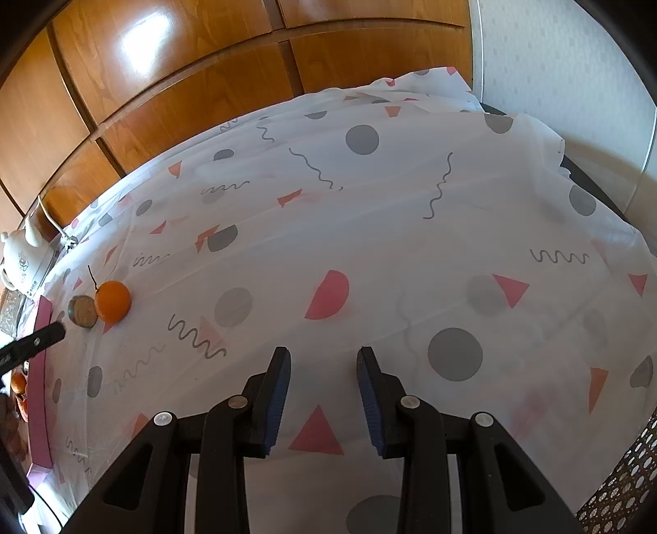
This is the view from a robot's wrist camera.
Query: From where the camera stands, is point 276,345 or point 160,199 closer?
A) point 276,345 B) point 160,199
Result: A
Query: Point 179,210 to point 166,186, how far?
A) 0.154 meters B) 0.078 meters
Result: B
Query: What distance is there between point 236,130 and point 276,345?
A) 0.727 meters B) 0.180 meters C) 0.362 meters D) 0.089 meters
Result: C
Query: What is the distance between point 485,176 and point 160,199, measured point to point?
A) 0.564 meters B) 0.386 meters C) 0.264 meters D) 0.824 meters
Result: B
